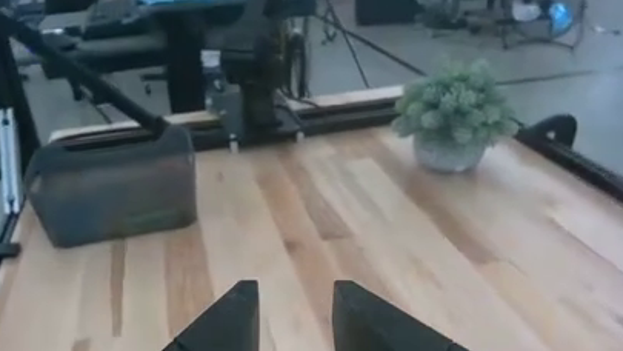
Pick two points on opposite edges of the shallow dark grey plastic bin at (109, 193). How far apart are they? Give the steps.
Physical span ≈ 18.5 cm
Edges: (27, 198), (194, 177)
Apparent span = √((194 - 27)² + (198 - 177)²) = 168 px
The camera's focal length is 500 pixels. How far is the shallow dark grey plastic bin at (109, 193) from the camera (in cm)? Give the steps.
Depth = focal length · physical span / apparent span = 500 · 18.5 / 168 = 55.1 cm
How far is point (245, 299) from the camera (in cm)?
9.4
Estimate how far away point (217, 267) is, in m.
0.539
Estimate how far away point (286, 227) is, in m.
0.595
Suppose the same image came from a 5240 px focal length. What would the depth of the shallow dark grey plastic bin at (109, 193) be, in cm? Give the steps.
Depth = focal length · physical span / apparent span = 5240 · 18.5 / 168 = 577.0 cm
